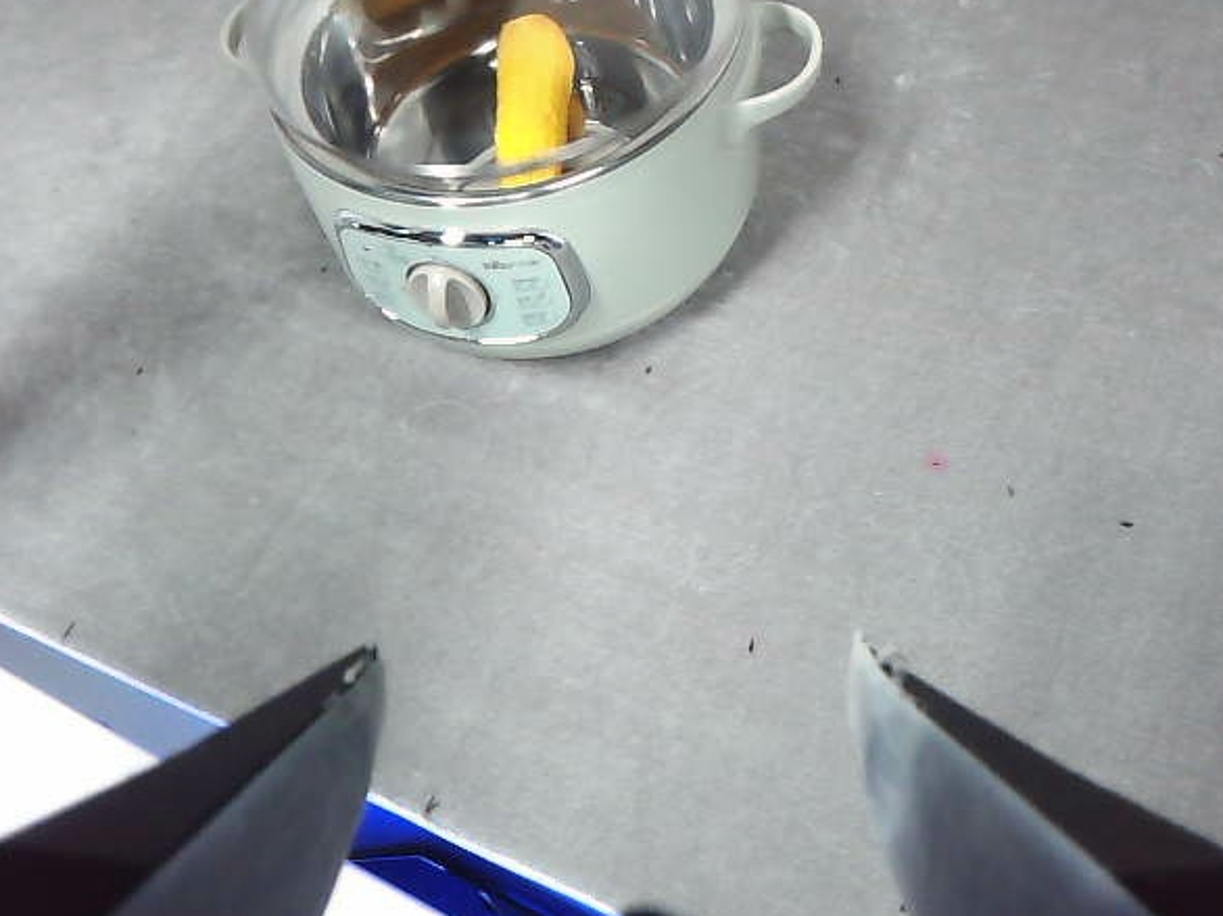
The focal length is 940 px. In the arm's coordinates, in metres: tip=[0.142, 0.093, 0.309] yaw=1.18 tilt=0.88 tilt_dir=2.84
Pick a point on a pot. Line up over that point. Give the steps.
Pot: pixel (637, 201)
Spot straight below the gripper: (698, 896)
Gap right in the image ≈ -0.016 m
Gap up in the image ≈ 0.276 m
Image right, in the arm's axes = (cos(yaw), sin(yaw)) = (cos(1.18), sin(1.18)) = (0.381, 0.925)
Image up, in the arm's axes = (-sin(yaw), cos(yaw)) = (-0.925, 0.381)
Move = gap right * image right + gap up * image up = -0.016 * (0.381, 0.925) + 0.276 * (-0.925, 0.381) = (-0.261, 0.090) m
Target = tip + move = (0.142, 0.093) + (-0.261, 0.090) = (-0.119, 0.183) m
Length of the move = sqrt((-0.261)^2 + 0.090^2) = 0.276 m
Lined up to begin with (within 0.02 m)? 0.276 >= 0.02, so no
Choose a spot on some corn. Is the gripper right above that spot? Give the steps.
Corn: pixel (537, 92)
Spot straight below the gripper: (698, 896)
Gap right in the image ≈ -0.071 m
Gap up in the image ≈ 0.381 m
Image right, in the arm's axes = (cos(yaw), sin(yaw)) = (cos(1.18), sin(1.18)) = (0.381, 0.925)
Image up, in the arm's axes = (-sin(yaw), cos(yaw)) = (-0.925, 0.381)
Move = gap right * image right + gap up * image up = -0.071 * (0.381, 0.925) + 0.381 * (-0.925, 0.381) = (-0.379, 0.079) m
Target = tip + move = (0.142, 0.093) + (-0.379, 0.079) = (-0.237, 0.172) m
Length of the move = sqrt((-0.379)^2 + 0.079^2) = 0.387 m
Lined up (within 0.02 m)? 0.387 >= 0.02, so no
